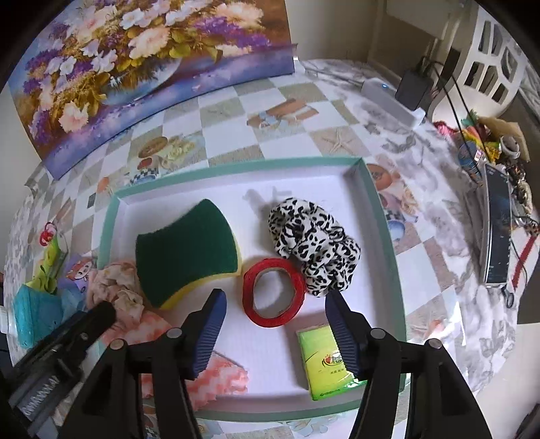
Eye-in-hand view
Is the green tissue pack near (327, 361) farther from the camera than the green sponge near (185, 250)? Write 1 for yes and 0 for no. 0
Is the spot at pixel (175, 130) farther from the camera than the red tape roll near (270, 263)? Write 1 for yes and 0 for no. 1
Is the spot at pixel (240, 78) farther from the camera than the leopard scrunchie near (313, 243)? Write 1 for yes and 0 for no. 1
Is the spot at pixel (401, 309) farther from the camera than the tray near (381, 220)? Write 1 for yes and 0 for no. 0
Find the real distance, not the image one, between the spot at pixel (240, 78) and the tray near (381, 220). 33.3 centimeters
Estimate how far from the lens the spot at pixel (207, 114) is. 26.6 centimeters
